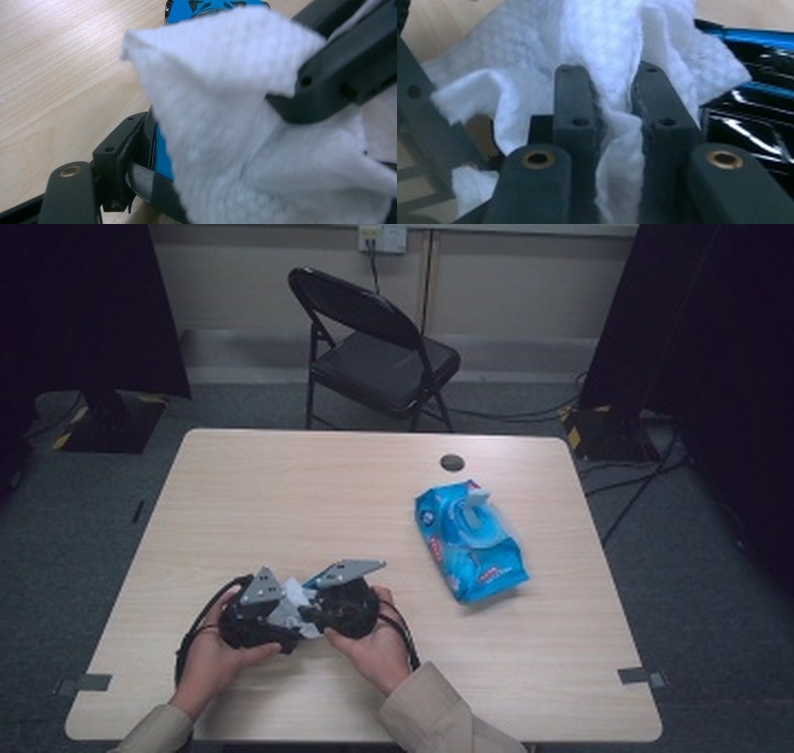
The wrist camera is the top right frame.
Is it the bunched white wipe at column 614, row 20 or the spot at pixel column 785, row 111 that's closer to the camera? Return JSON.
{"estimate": "bunched white wipe at column 614, row 20"}

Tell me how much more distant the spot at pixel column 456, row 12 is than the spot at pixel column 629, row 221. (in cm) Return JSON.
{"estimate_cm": 11.3}

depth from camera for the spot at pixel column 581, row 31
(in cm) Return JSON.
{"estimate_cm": 8.5}

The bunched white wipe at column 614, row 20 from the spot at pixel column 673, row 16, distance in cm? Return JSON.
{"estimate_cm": 1.5}

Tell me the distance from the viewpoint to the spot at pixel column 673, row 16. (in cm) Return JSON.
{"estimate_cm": 9.1}

